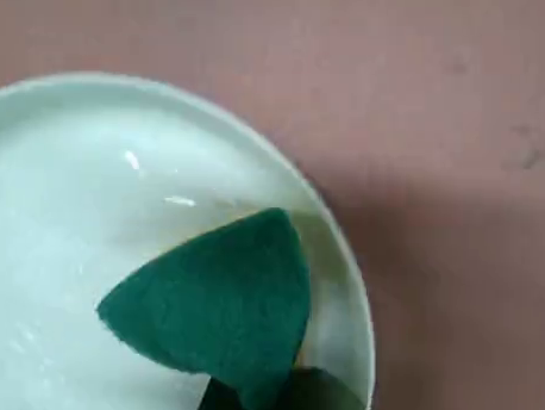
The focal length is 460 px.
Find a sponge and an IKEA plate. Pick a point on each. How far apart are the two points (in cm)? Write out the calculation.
Sponge: pixel (223, 299), depth ~ 12.9 cm
IKEA plate: pixel (18, 268), depth ~ 17.3 cm
Offset across the image ~ 8.5 cm
Depth offset = 17.3 - 12.9 = 4.4 cm
Straight-line distance = sqrt(offset across the image**2 + depth offset**2) = sqrt(8.5**2 + 4.4**2) = 9.6 cm
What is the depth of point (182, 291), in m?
0.128
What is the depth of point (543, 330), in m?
0.156
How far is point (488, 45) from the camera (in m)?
0.140
